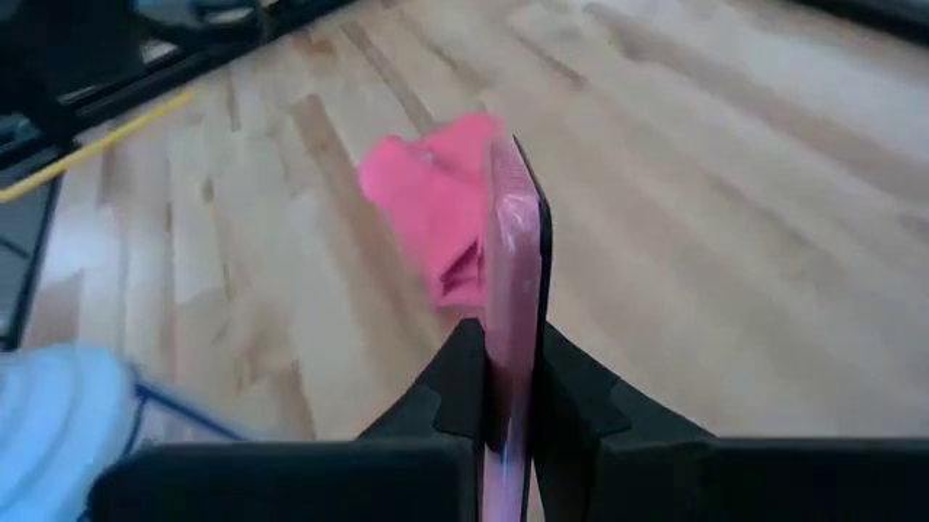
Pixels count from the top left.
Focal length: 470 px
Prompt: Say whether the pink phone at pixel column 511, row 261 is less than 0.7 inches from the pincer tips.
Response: no

